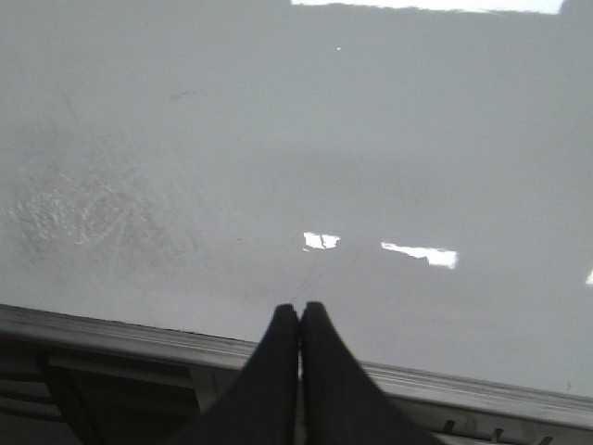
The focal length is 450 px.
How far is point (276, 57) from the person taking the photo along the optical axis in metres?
0.299

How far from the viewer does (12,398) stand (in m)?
0.488

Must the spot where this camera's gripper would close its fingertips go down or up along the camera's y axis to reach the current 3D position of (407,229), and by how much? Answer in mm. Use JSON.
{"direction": "up", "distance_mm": 21}

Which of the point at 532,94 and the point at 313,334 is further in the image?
the point at 532,94

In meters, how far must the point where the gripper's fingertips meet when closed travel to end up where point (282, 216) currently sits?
0.189

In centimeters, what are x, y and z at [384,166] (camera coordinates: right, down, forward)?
(5.4, -3.0, 29.1)

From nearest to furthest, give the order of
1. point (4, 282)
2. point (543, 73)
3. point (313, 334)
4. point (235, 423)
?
point (235, 423)
point (313, 334)
point (543, 73)
point (4, 282)

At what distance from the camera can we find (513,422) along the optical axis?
0.927ft

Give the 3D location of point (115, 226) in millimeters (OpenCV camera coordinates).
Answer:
(-131, 10, 322)

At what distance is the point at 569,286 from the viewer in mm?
276

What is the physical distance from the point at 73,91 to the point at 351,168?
203 millimetres

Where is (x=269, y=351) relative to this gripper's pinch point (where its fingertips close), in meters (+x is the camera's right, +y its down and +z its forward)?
(-0.007, -0.005, -0.028)

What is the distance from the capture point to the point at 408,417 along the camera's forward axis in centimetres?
6.9

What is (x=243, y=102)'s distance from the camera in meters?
0.304

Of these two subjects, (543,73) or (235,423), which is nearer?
(235,423)

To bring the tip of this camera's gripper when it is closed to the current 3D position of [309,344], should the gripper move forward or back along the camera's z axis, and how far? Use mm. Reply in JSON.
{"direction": "back", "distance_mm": 25}

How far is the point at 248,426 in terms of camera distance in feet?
0.215

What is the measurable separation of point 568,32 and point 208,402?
0.405 meters

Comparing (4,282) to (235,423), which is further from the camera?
(4,282)

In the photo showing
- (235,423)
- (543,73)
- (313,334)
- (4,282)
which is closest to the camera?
(235,423)

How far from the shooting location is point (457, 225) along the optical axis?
0.936ft

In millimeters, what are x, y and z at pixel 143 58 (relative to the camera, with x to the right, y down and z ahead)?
(-108, -106, 314)

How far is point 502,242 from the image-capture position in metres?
0.281

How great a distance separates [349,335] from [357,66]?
17.4 cm

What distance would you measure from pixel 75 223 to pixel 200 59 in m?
0.146

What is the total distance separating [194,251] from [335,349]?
9.34 inches

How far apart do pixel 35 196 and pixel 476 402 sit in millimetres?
330
